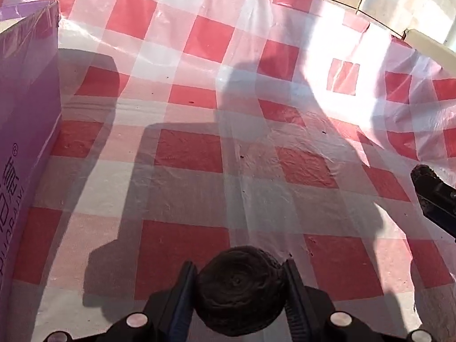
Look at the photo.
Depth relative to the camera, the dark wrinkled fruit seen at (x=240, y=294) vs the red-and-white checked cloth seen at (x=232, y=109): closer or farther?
closer

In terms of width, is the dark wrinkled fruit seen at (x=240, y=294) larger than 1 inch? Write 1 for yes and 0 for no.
1

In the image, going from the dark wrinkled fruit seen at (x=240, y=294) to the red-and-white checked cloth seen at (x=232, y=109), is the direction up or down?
up

